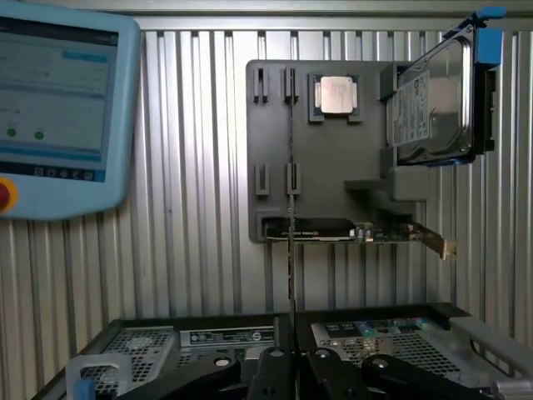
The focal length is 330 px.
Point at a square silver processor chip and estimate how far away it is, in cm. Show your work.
Pixel: (336, 92)
Opposite edges: (315, 95), (356, 95)
Apparent size = 356 - 315 = 41 px
True size ≈ 4.9 cm
Depth = focal length × true size / apparent size = 330 × 4.9 / 41 = 39.4 cm
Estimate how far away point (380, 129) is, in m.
0.40
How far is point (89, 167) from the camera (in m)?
0.35
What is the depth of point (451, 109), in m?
0.27
